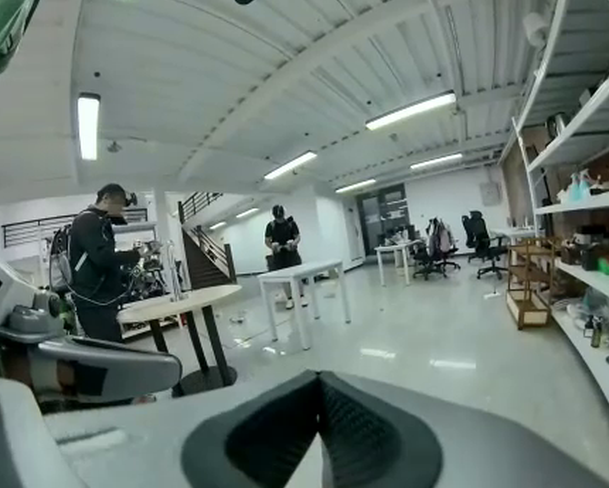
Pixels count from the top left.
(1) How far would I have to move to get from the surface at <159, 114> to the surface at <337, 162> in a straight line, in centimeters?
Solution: roughly 373.2cm
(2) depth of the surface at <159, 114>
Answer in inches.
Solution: roughly 85.9in
